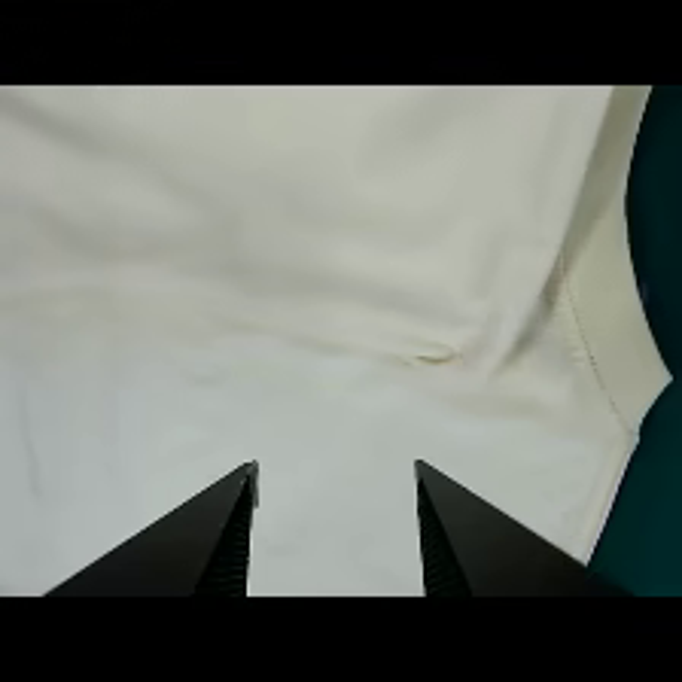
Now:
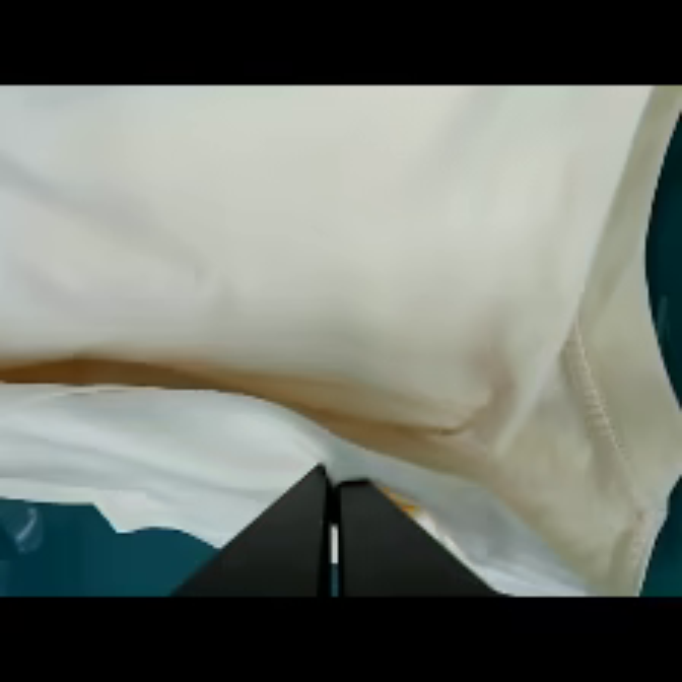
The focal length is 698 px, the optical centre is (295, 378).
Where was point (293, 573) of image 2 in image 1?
on the gripper
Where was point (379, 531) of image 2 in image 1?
on the gripper
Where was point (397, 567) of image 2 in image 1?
on the gripper
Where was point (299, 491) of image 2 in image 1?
on the gripper
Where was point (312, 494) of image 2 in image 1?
on the gripper
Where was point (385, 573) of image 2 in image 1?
on the gripper
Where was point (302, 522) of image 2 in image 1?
on the gripper
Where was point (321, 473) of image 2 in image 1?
on the gripper
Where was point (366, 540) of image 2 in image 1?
on the gripper
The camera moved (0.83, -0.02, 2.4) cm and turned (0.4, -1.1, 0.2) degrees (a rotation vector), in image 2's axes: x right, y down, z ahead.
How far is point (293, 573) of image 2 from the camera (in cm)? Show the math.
In image 1: it moves with the camera, so can't triangulate
Estimated depth ≈ 11.2 cm
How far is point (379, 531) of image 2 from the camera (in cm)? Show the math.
In image 1: it moves with the camera, so can't triangulate
Estimated depth ≈ 12.5 cm
